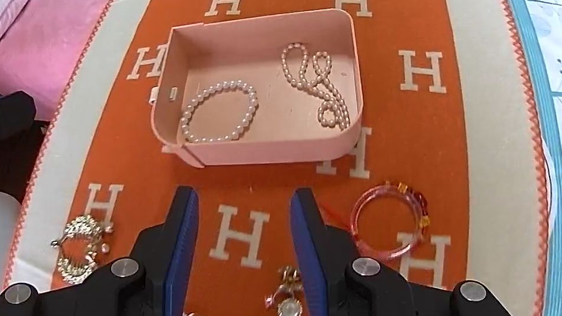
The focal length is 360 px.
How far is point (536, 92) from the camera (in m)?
0.263
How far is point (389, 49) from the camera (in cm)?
33.2
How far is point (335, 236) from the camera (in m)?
0.093
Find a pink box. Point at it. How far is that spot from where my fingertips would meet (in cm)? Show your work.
Where the fingertips would meet: pixel (245, 212), depth: about 12.9 cm
Pink box: pixel (205, 53), depth: about 37.7 cm
Forward = object depth - fingertip depth = 37.7 - 12.9 = 24.8 cm
Right of the fingertips: about -3.9 cm
Down from the fingertips: about -9.8 cm
Distance = sqrt(forward^2 + right^2 + down^2) = sqrt(24.8^2 + (-3.9)^2 + (-9.8)^2) = 26.9 cm
